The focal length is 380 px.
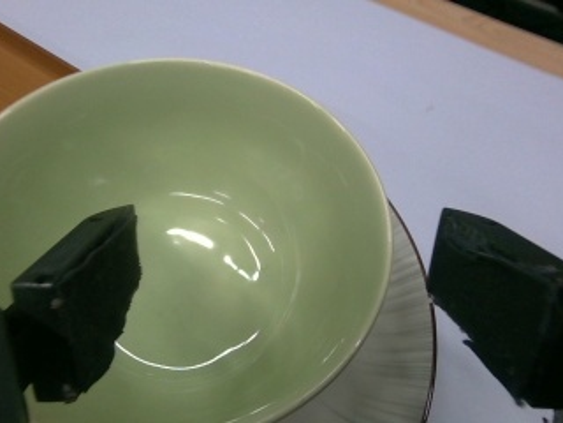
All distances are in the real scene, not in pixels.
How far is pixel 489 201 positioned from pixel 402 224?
9.1 cm

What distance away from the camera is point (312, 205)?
145mm

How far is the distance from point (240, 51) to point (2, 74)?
149mm

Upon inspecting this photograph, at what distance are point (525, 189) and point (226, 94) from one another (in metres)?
0.19

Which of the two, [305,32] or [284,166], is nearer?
[284,166]

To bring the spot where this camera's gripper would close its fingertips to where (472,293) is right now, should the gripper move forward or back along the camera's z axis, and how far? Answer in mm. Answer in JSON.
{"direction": "back", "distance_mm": 29}

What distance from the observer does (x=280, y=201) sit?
156 millimetres

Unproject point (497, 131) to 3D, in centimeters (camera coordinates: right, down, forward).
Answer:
(13.9, -5.2, 26.1)

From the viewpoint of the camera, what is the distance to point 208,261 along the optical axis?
16.7cm

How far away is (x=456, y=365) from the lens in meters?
0.17

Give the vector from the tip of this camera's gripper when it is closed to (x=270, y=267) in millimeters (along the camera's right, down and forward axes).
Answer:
(-3, 17, 51)

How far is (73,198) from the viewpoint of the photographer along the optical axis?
5.40 inches

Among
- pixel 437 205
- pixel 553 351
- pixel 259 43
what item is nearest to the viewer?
pixel 553 351

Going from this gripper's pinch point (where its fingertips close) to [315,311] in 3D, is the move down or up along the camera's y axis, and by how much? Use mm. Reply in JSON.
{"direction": "down", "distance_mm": 30}

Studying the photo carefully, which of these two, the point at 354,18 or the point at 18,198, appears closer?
the point at 18,198

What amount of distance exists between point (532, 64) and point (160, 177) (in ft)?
1.07

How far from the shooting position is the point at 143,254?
161mm

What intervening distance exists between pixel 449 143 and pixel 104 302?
22.9cm

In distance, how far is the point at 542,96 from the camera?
0.963ft

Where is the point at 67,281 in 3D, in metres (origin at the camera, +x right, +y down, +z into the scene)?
(-0.036, 0.012, 0.062)

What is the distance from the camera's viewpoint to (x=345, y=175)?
0.424 feet

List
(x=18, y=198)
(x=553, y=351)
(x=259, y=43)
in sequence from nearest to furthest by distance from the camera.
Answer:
(x=553, y=351) → (x=18, y=198) → (x=259, y=43)

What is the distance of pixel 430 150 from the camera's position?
24.0 centimetres

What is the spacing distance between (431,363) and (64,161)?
0.15 m

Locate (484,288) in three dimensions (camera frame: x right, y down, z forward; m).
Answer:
(0.040, 0.015, 0.080)

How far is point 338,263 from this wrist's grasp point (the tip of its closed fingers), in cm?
3.1
